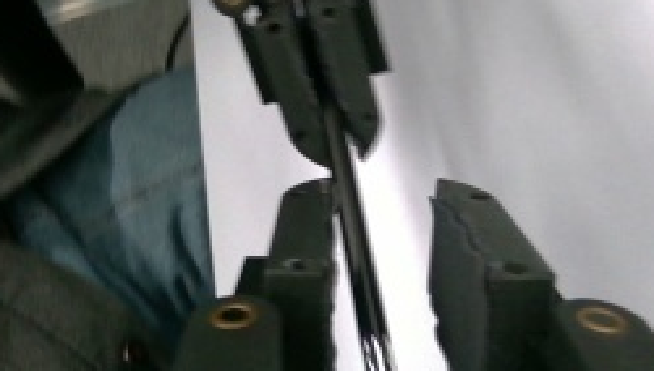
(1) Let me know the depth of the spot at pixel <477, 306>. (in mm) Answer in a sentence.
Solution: In camera coordinates, the spot at pixel <477, 306> has a depth of 81 millimetres.
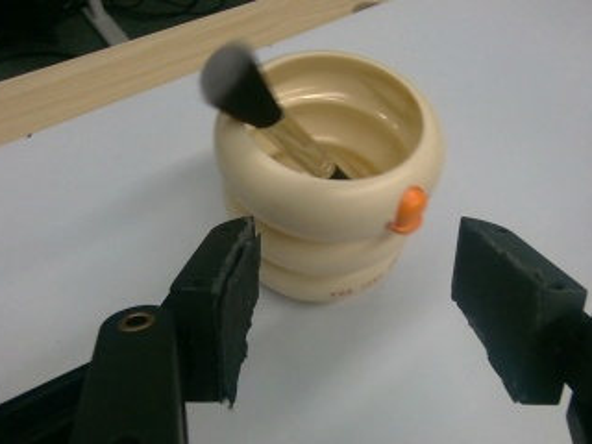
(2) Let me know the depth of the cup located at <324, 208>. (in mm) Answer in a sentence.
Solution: In camera coordinates, the cup located at <324, 208> has a depth of 151 millimetres.
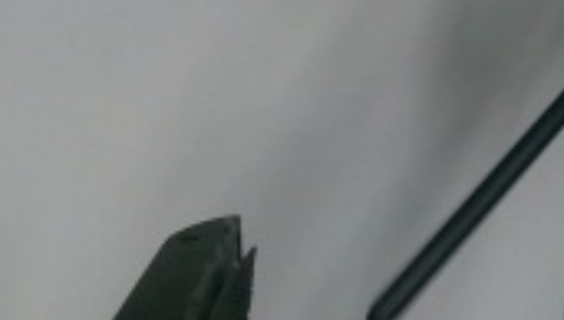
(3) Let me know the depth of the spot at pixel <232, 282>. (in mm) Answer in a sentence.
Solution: In camera coordinates, the spot at pixel <232, 282> has a depth of 93 millimetres.
